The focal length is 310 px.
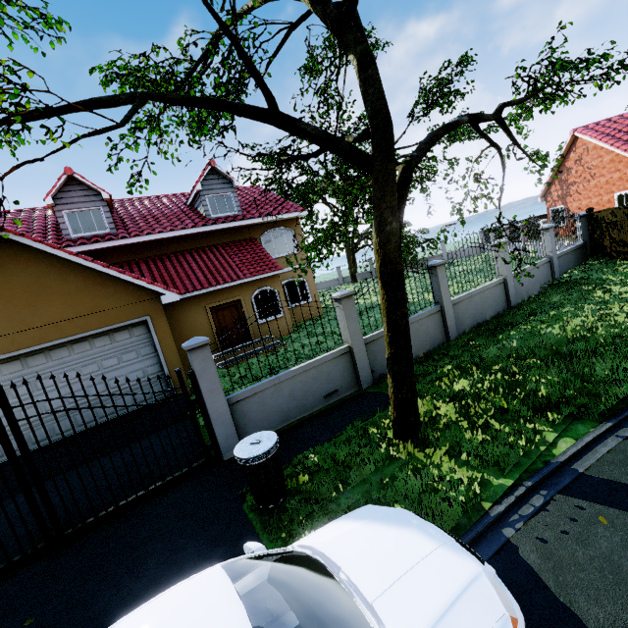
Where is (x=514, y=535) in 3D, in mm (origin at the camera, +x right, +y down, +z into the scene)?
(2258, 2490, 3533)

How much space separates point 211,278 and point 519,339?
11896 millimetres

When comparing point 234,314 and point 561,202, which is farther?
point 561,202

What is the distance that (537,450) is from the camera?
4652 mm

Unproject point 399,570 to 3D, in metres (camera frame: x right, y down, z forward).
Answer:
(0.69, 2.06, 2.52)

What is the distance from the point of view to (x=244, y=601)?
2.89m

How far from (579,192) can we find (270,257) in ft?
64.0

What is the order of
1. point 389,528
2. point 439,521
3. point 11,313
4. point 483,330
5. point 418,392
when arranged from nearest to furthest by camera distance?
1. point 389,528
2. point 439,521
3. point 418,392
4. point 11,313
5. point 483,330

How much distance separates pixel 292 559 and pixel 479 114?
855cm

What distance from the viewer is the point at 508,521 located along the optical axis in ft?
12.1

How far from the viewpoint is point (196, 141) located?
731 cm

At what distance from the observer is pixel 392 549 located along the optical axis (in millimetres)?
2727

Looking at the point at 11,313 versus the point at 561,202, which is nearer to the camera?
the point at 11,313

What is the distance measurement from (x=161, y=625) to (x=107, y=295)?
346 inches

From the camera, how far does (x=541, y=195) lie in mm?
23578

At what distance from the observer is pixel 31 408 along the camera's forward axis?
816 cm

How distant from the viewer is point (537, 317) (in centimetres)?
980

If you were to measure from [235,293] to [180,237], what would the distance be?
4.10 metres

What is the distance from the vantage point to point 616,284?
439 inches

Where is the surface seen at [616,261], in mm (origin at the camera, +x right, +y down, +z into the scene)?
(12827, -2224, 13305)

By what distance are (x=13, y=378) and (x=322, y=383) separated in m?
7.85

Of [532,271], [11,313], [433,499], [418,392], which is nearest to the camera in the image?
[433,499]

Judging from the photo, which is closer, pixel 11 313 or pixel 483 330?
pixel 11 313
